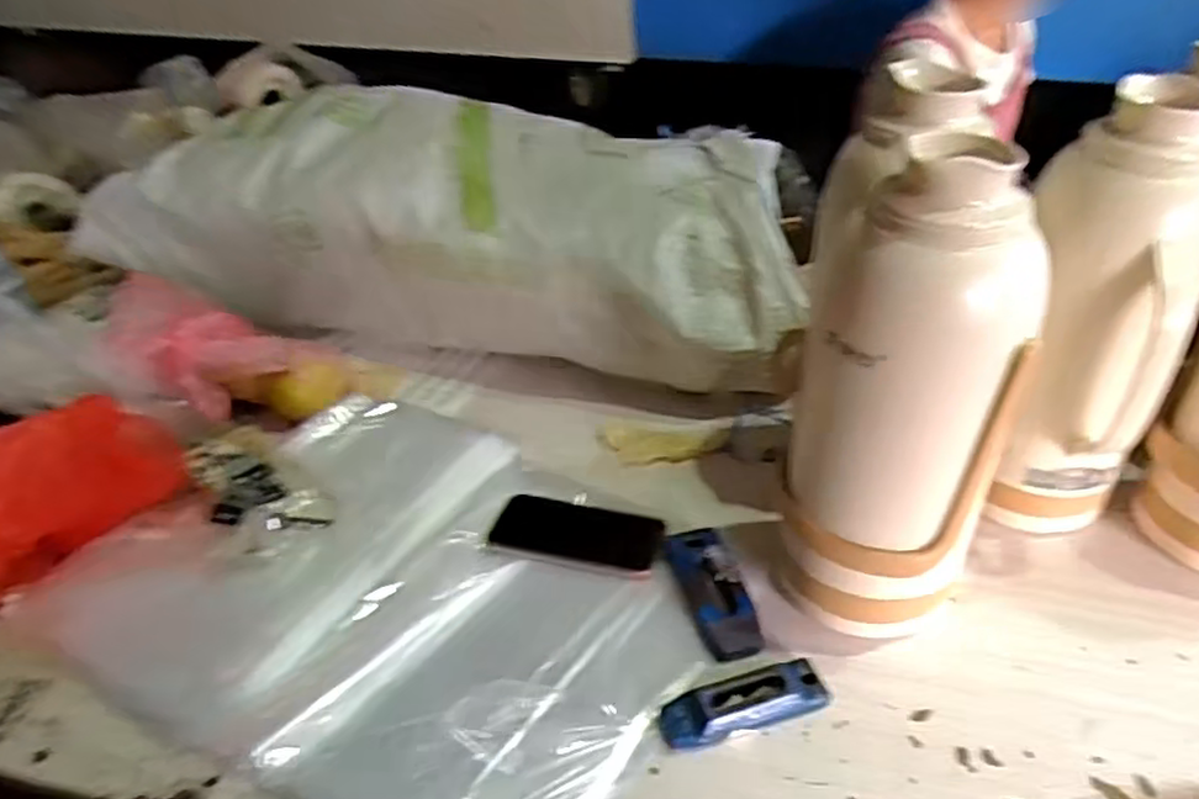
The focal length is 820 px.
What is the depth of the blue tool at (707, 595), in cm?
73.2
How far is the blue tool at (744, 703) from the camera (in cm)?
64.5
